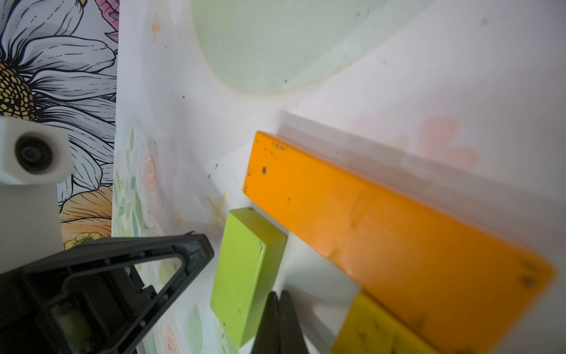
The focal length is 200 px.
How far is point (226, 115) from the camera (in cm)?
11.7
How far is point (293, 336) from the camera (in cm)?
6.6
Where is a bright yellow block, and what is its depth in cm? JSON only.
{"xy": [372, 332], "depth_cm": 5.7}
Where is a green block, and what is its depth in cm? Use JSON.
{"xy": [254, 241], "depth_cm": 8.6}
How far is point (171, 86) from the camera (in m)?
0.17
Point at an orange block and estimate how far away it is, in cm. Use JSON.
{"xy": [457, 282], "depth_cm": 4.4}
